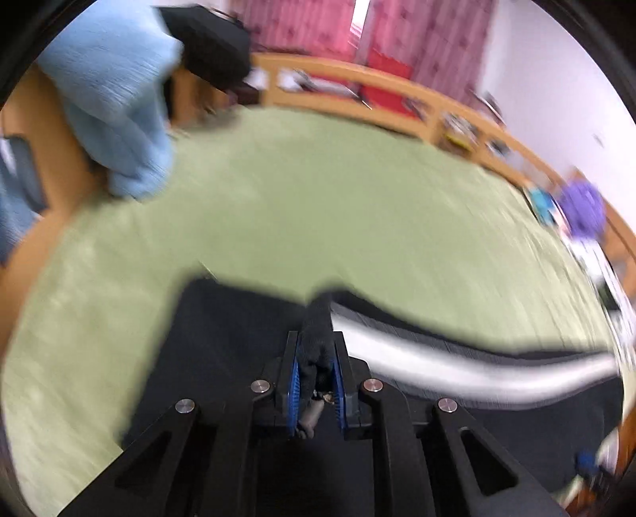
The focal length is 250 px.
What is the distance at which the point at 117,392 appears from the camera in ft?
0.51

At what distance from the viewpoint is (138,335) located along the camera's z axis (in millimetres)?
202

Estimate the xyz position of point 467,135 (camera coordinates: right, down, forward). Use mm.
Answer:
(1126, -1035, 1319)

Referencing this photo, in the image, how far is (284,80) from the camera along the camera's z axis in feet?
4.31

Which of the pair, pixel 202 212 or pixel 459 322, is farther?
pixel 202 212

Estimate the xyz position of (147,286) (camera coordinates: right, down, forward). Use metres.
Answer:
(-0.197, 0.012, 0.243)

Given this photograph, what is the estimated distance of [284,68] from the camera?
660 mm

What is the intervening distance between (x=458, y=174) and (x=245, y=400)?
943 mm

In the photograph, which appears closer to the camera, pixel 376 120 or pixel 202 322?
pixel 202 322

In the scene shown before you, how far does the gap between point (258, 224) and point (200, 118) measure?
0.66 meters

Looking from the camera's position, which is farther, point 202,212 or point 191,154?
point 191,154

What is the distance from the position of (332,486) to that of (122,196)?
518 mm

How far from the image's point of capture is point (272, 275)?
0.951ft

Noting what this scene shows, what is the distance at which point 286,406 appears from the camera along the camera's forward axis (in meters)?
0.07

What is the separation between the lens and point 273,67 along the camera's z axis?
2.135ft

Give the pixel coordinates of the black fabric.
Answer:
[318, 334]

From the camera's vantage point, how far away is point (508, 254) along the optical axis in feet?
1.47

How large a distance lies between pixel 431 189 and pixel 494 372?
1.672 ft
